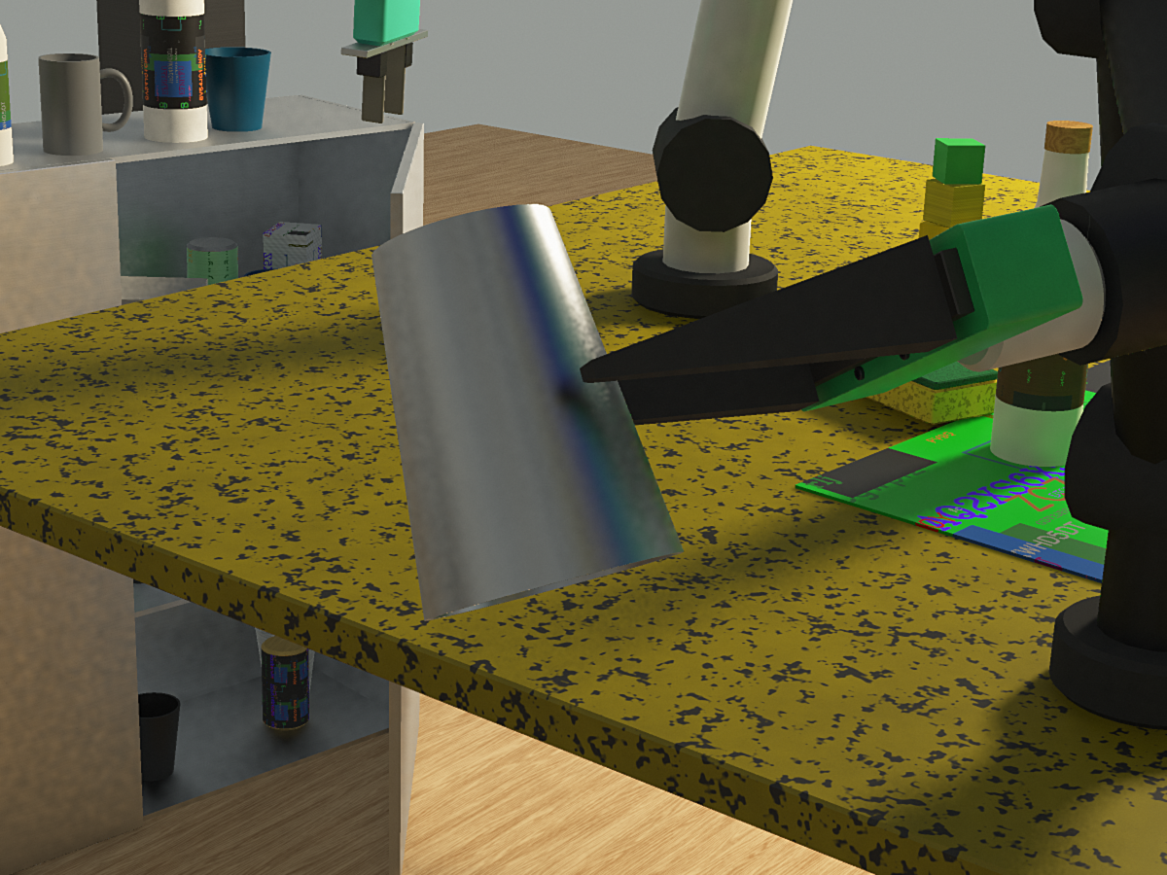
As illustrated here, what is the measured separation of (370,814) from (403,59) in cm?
122.9

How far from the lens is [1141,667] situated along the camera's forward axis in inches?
39.38

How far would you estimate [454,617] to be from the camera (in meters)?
1.112

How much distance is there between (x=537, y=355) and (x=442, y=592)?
7.6 cm

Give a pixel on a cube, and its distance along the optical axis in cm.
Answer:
[953,202], 177.5 cm

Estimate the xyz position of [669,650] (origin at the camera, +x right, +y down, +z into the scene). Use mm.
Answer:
(46, 115, 1080)

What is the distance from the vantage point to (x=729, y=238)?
1.732m

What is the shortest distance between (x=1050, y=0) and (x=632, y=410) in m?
0.322

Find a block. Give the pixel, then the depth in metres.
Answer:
[958, 160], 1.776 metres

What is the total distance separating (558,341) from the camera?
1.973 ft

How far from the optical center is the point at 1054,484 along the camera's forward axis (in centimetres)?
134.6

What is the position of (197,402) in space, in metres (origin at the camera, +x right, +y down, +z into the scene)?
(-0.280, -0.025, 1.460)

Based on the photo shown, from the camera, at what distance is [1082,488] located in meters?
1.010

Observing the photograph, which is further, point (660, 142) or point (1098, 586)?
point (660, 142)

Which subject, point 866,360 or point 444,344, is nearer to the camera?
point 444,344

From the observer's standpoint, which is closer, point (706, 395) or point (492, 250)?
point (492, 250)

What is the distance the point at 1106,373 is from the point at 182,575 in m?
0.786

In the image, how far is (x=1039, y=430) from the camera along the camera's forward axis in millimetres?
1372

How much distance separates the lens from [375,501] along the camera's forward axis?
50.42 inches
